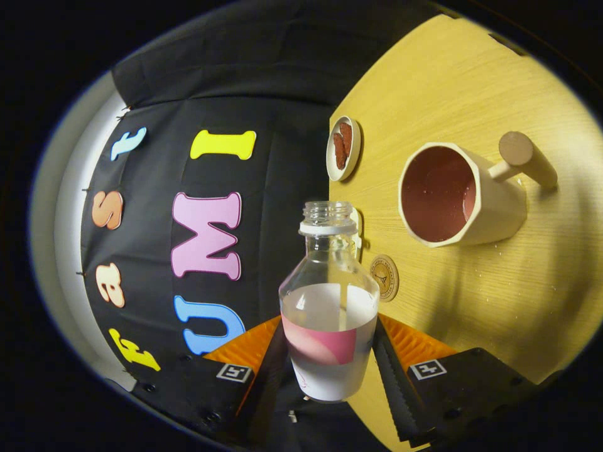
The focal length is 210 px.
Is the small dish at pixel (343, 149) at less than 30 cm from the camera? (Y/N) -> N
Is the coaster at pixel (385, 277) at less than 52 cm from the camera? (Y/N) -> Y
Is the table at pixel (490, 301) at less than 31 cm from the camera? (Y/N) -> Y
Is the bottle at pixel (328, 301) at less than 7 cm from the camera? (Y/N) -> N
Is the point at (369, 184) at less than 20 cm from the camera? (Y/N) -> N
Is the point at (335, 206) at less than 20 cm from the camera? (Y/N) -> Y
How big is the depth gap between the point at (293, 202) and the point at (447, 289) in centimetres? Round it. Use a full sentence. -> From the viewpoint, the point at (293, 202) is farther than the point at (447, 289) by approximately 57 cm.
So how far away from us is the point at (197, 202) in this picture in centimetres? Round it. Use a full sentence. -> Relative to the camera, the point at (197, 202) sits at a depth of 74 cm.
